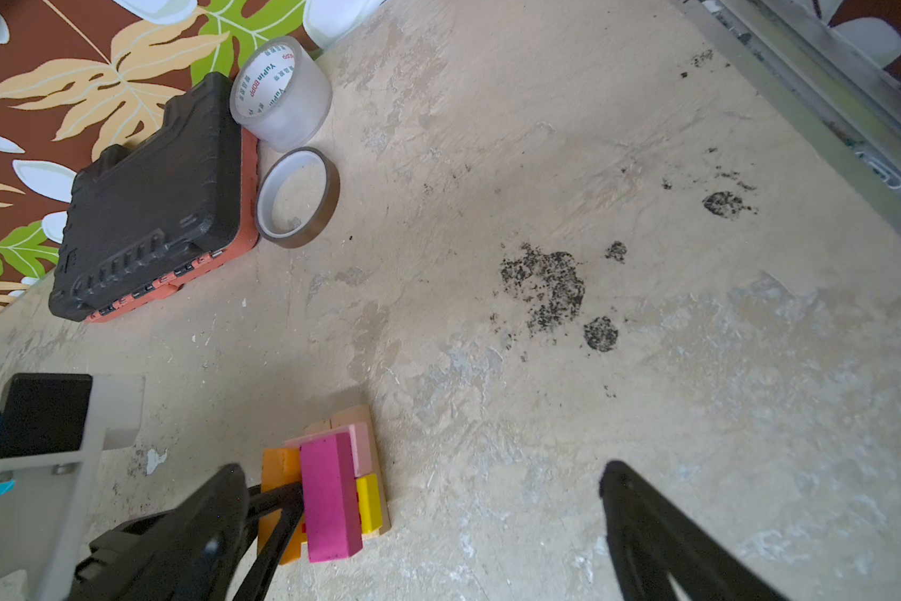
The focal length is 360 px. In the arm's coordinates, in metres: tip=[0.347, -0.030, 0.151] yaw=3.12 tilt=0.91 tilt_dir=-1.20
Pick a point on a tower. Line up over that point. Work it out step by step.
Tower: at (337, 488)
Going straight down, the gripper lands at: (519, 448)
Error right in the image ≈ -0.098 m
Error up in the image ≈ -0.020 m
Image right, in the arm's axes = (cos(yaw), sin(yaw)) = (cos(3.12), sin(3.12)) = (-1.000, 0.022)
Image up, in the arm's axes = (-sin(yaw), cos(yaw)) = (-0.022, -1.000)
Move = error right × image right + error up × image up = -0.098 × (-1.000, 0.022) + (-0.020) × (-0.022, -1.000) = (0.098, 0.018) m
Goal = tip + move = (0.347, -0.030) + (0.098, 0.018) = (0.445, -0.012) m
Distance to move = √(0.098² + 0.018²) = 0.100 m
Already lined up (within 0.02 m)? 0.100 ≥ 0.02, so no
